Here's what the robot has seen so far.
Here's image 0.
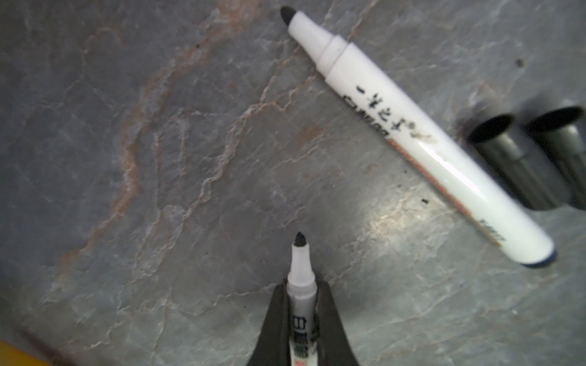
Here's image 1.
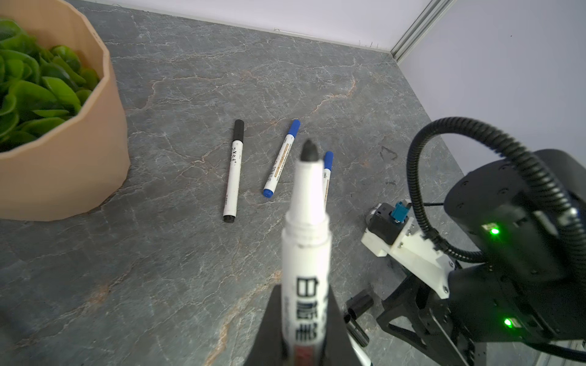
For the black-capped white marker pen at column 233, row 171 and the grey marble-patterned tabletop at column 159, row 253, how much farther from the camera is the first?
roughly 5.2 cm

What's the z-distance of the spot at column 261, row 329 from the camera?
roughly 6.2 cm

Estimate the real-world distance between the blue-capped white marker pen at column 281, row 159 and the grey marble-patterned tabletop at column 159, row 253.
roughly 17.5 cm

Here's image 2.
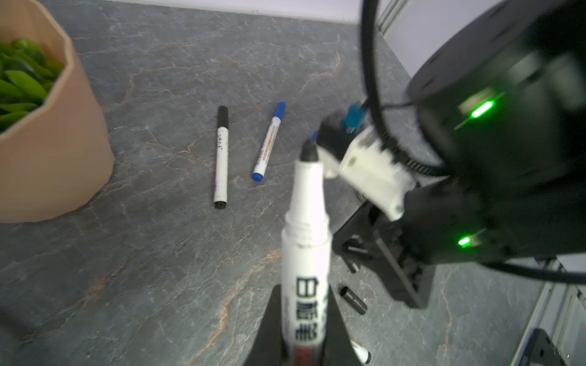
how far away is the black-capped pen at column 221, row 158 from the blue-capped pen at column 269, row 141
roughly 7.1 cm

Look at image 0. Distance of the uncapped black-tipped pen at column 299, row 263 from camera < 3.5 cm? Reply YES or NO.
NO

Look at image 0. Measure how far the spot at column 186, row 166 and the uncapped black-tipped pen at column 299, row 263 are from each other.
roughly 6.2 cm

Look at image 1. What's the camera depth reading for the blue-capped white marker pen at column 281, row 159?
roughly 29.3 cm

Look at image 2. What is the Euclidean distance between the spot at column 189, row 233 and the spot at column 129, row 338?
roughly 9.2 cm

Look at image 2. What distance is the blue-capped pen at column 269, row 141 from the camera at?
roughly 29.2 cm

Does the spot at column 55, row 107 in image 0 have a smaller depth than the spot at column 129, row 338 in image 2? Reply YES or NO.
YES

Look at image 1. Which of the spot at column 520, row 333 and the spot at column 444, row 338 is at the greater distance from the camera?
the spot at column 444, row 338

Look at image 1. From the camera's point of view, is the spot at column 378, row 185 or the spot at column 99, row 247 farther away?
the spot at column 378, row 185

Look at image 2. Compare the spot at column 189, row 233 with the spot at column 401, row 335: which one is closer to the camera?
the spot at column 189, row 233

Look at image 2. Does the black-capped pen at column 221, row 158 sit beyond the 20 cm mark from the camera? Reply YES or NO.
YES

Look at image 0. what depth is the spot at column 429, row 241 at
roughly 8.7 cm

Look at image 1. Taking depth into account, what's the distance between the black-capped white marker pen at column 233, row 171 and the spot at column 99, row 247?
roughly 14.2 cm

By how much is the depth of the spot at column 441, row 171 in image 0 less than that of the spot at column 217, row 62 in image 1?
26.1 cm

